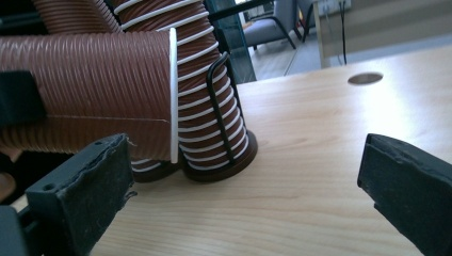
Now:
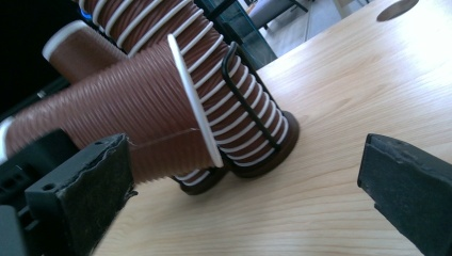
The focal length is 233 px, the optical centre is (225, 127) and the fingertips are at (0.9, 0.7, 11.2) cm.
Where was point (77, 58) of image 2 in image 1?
[64, 5]
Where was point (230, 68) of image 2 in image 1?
[215, 75]
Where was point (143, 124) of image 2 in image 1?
[118, 99]
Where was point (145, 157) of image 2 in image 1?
[107, 130]
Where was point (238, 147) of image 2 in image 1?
[196, 149]
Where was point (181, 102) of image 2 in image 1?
[162, 92]
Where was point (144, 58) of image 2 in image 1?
[141, 39]
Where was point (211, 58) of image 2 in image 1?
[201, 59]
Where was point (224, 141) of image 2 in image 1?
[186, 139]
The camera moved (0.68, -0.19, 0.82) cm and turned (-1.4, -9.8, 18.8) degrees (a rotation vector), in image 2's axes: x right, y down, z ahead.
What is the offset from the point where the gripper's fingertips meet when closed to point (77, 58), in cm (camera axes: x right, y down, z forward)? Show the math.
Same point in image 1: (64, 5)
Lens distortion: small
With the camera's turn undone = (64, 5) rotated by (1.4, 9.8, -18.8) degrees = (88, 58)
Disparity in x = 88 - 77 = 11 px
Pixels from centre = 88 - 225 = -137 px
Depth = (focal length * move right - pixels from centre * move ahead) / disparity = (233 * 0.68 - (-137) * 0.82) / 11 = (158.44 - (-112.34)) / 11 = 270.78 / 11 = 24.6 cm
Right of the camera ≈ -15.9 cm
Down from the camera ≈ -7.4 cm
From the fingertips = (right, down, depth) - fingertips = (-15.9, -7.4, 24.6) - (0.9, 0.7, 11.2) = (-16.8, -8.1, 13.4) cm
Is that point where the fingertips would close? no
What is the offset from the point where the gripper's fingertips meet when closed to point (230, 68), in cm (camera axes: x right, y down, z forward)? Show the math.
Same point in image 1: (215, 75)
Lens distortion: small
With the camera's turn undone = (215, 75) rotated by (1.4, 9.8, -18.8) degrees = (237, 69)
Disparity in x = 237 - 230 = 7 px, too small to triangulate
Estimated depth ≈ 23.0 cm
Right of the camera = (x - centre x) * depth / focal length = (230 - 225) * 23.0 / 233 = 0.5 cm
Down from the camera = (y - centre y) * depth / focal length = (68 - 127) * 23.0 / 233 = -5.8 cm
From the fingertips = (right, down, depth) - fingertips = (0.5, -5.8, 23.0) - (0.9, 0.7, 11.2) = (-0.4, -6.5, 11.8) cm
Is that point where the fingertips would close? no
